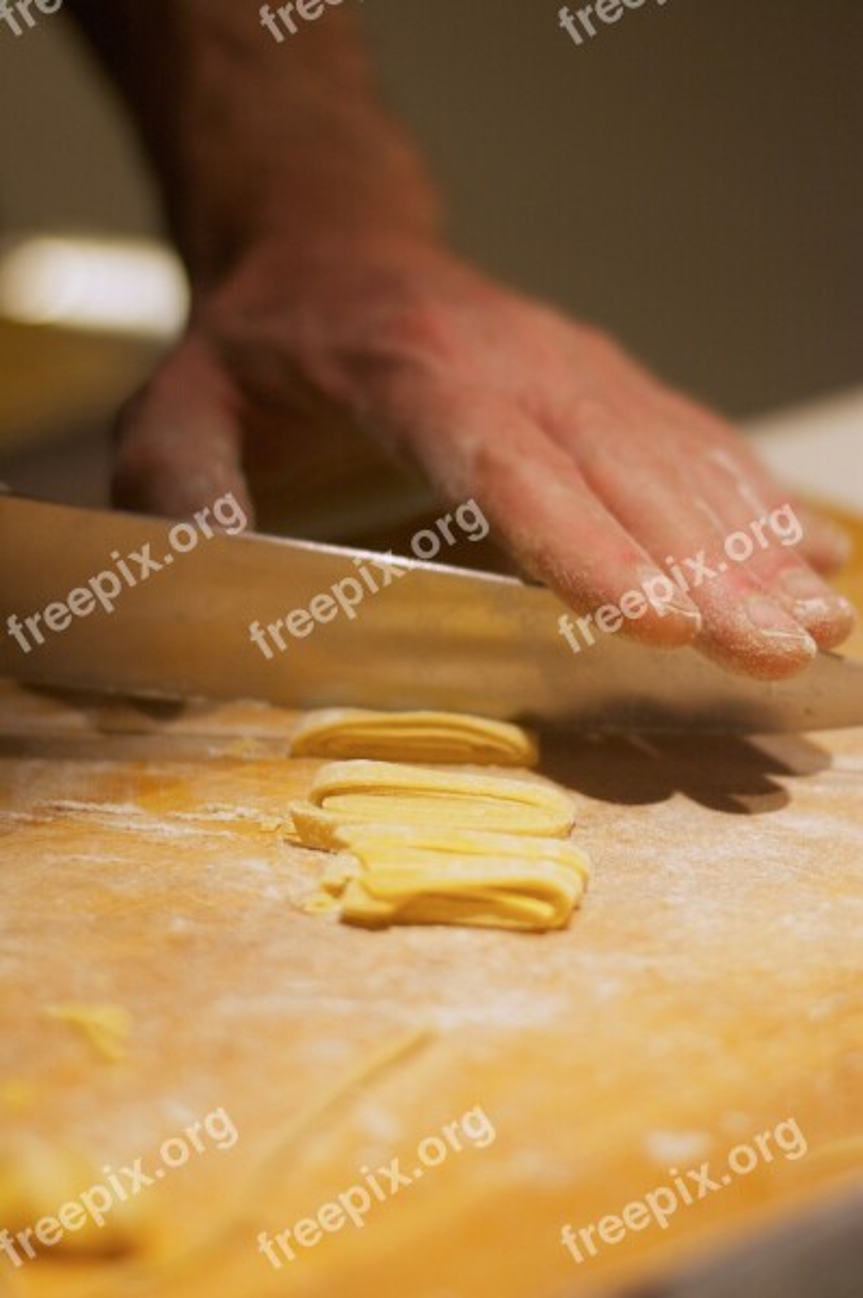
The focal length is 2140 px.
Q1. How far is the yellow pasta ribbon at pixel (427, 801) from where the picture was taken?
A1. 46.4 cm

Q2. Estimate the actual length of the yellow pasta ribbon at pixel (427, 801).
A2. 6.0 cm

